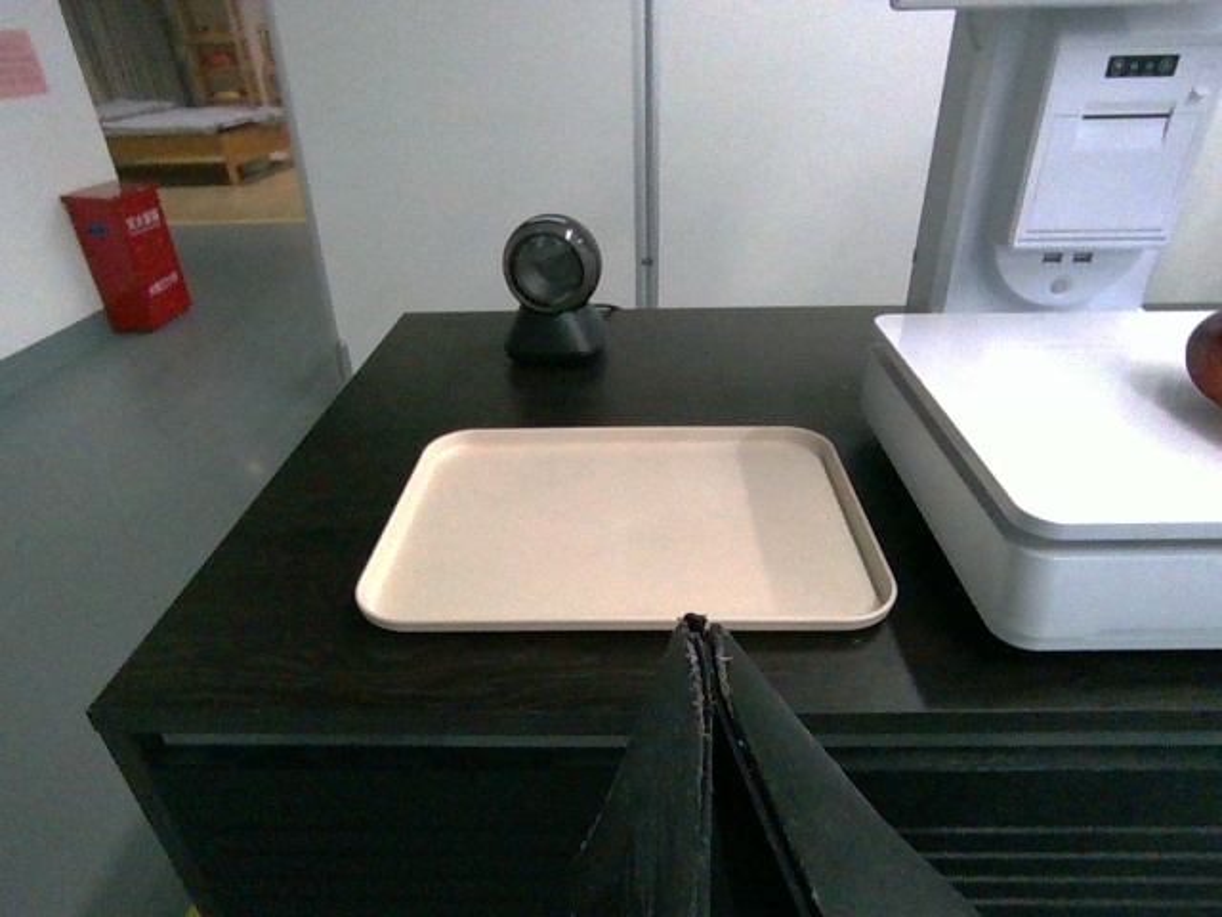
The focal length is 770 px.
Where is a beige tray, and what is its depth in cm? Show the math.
Location: (613, 526)
Edge pixels: (386, 529), (869, 529)
Size in pixels = 869 - 386 = 483 px
True size: about 30.4 cm
Distance from the camera = focal length * true size / size in pixels = 770 * 30.4 / 483 = 48.5 cm
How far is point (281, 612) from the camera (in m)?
0.434
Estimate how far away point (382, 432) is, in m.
0.625
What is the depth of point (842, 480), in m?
0.520
